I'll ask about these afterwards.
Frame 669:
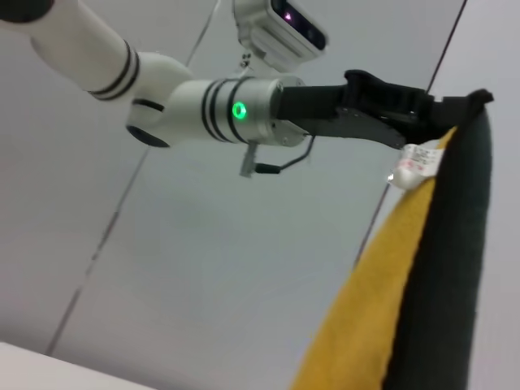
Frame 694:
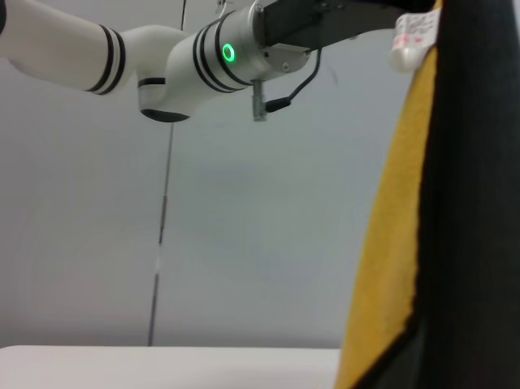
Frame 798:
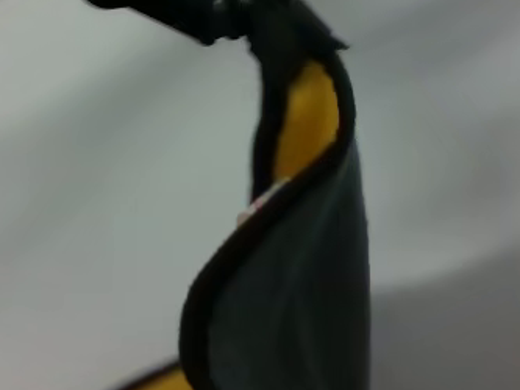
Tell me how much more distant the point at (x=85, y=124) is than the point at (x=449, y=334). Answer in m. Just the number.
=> 0.168
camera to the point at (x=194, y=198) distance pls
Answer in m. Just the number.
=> 0.474
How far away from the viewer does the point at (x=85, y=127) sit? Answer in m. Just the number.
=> 0.544
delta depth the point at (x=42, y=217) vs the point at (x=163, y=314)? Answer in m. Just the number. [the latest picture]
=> 0.072
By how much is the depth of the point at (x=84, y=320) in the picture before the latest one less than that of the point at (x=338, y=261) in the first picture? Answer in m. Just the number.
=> 0.178
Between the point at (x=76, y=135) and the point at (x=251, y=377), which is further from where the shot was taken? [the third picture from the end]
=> point at (x=251, y=377)
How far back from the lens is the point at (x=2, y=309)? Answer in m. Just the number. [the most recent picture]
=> 0.464
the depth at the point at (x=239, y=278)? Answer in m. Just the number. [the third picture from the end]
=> 0.742
